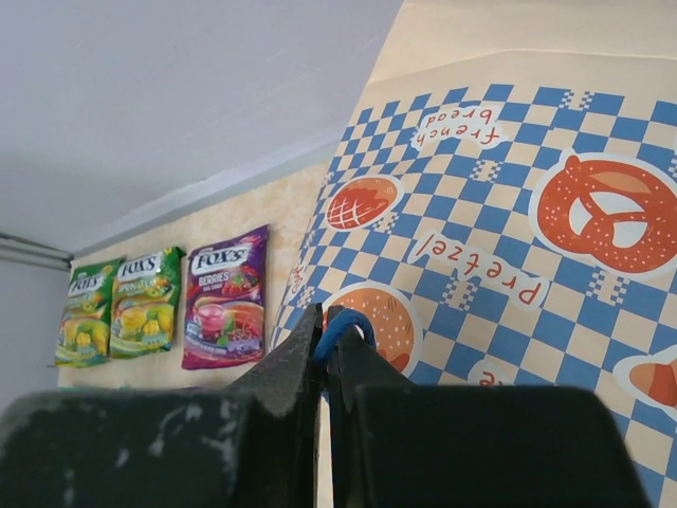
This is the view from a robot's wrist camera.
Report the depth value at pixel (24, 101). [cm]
42.9
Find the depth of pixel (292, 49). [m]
0.394
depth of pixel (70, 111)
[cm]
44.9
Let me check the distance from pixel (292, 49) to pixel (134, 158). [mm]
275
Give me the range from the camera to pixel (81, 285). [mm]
665
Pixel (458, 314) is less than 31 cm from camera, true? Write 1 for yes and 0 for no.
1
